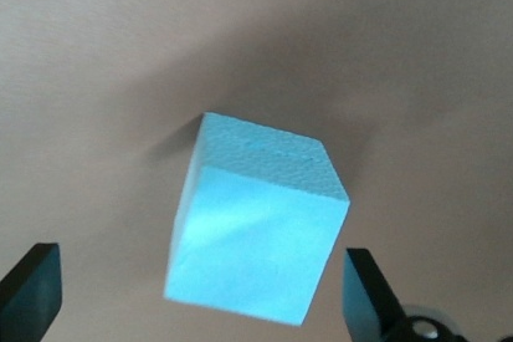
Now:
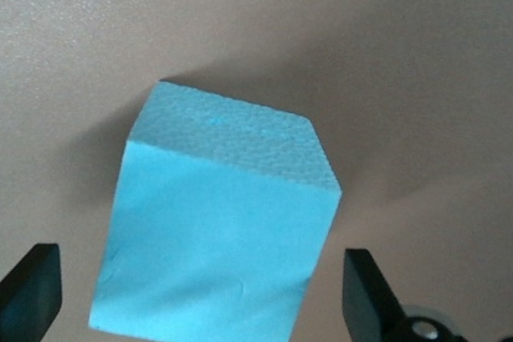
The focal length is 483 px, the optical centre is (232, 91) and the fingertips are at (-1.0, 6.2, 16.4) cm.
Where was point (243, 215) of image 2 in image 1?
[278, 218]
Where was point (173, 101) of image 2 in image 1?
[222, 130]
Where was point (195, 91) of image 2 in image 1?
[235, 120]
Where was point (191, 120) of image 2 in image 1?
[238, 146]
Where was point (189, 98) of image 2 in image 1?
[232, 127]
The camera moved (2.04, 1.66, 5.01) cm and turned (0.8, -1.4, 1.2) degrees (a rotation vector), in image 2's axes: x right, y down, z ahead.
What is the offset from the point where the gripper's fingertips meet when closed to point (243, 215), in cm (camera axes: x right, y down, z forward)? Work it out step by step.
Same point in image 1: (278, 218)
Lens distortion: small
Corrected for the turn = (278, 218) rotated by (-0.8, 1.4, -1.2) degrees = (293, 224)
Parallax in x = 293 - 243 = 50 px
Pixels from centre = 293 - 232 = 61 px
Depth = (focal length × move right - pixels from centre × move ahead) / parallax = (483 × 2.04 - 61 × 5.01) / 50 = (985.32 - 305.61) / 50 = 679.71 / 50 = 13.6 cm
Right of the camera = (x - centre x) × depth / focal length = (243 - 232) × 13.6 / 483 = 0.3 cm
Down from the camera = (y - centre y) × depth / focal length = (215 - 91) × 13.6 / 483 = 3.5 cm
From the fingertips = (right, down, depth) - fingertips = (0.3, 3.5, 13.6) - (-1.0, 6.2, 16.4) = (1.3, -2.7, -2.8) cm
Between the fingers? no
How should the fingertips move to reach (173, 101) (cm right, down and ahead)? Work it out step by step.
Same point in image 1: (222, 130)
Lens distortion: small
Corrected for the turn = (222, 130) rotated by (-0.8, 1.4, -1.2) degrees = (235, 137)
Parallax in x = 235 - 173 = 62 px
Pixels from centre = 235 - 232 = 3 px
Depth = (focal length × move right - pixels from centre × move ahead) / parallax = (483 × 2.04 - 3 × 5.01) / 62 = (985.32 - 15.03) / 62 = 970.29 / 62 = 15.6 cm
Right of the camera = (x - centre x) × depth / focal length = (173 - 232) × 15.6 / 483 = -1.9 cm
Down from the camera = (y - centre y) × depth / focal length = (101 - 91) × 15.6 / 483 = 0.3 cm
From the fingertips = (right, down, depth) - fingertips = (-1.9, 0.3, 15.6) - (-1.0, 6.2, 16.4) = (-0.9, -5.9, -0.8) cm
Between the fingers? no
